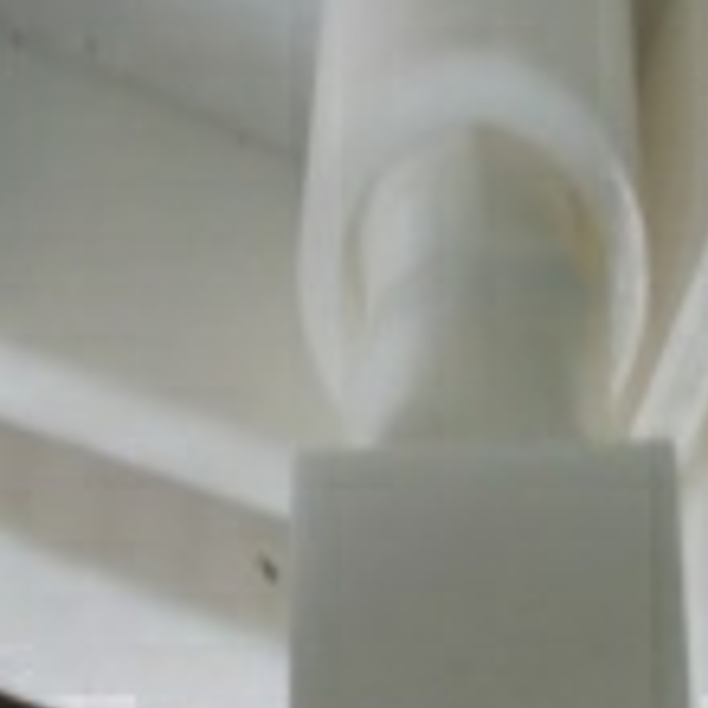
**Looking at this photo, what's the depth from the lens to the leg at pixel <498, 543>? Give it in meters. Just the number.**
0.07

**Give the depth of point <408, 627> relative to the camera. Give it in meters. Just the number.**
0.07

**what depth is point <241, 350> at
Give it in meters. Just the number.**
0.11

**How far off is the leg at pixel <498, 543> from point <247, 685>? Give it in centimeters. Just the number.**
6

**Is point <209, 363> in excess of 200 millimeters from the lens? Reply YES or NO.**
NO

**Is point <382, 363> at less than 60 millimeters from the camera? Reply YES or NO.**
NO

